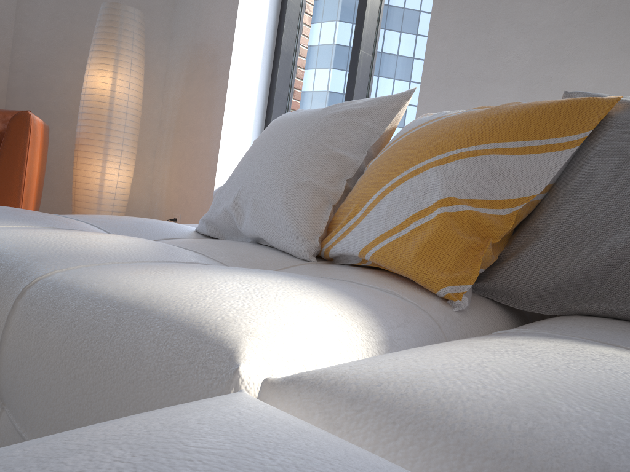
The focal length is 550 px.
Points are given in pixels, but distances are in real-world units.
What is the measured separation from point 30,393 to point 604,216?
0.84 metres

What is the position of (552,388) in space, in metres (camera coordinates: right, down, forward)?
(0.17, 0.11, 0.40)

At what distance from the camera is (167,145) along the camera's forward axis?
3590mm

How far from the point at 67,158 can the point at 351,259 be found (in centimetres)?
309

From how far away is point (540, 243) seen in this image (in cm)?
91

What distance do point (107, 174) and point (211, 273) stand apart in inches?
106

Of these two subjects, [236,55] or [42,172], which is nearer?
[42,172]

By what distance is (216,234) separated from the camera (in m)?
1.44

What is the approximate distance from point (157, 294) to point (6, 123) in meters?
2.77

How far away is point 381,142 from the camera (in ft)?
4.31

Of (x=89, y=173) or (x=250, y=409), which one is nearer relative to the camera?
(x=250, y=409)

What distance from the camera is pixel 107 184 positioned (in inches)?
125

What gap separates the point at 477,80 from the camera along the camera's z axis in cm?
225

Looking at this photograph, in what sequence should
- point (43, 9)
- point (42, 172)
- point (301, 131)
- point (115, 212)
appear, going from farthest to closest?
point (43, 9), point (115, 212), point (42, 172), point (301, 131)

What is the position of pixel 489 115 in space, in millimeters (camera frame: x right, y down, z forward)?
(329, -228, 1029)

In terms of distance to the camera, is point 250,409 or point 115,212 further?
point 115,212

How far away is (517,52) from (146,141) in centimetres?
245

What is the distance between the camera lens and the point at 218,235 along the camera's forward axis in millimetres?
1442

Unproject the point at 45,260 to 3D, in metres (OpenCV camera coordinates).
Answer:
(-0.38, 0.03, 0.77)

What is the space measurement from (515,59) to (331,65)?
1.42 metres

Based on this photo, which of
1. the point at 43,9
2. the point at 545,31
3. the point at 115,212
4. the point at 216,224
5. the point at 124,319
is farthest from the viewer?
the point at 43,9

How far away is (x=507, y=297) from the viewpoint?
0.95 m

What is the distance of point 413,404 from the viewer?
0.37 metres
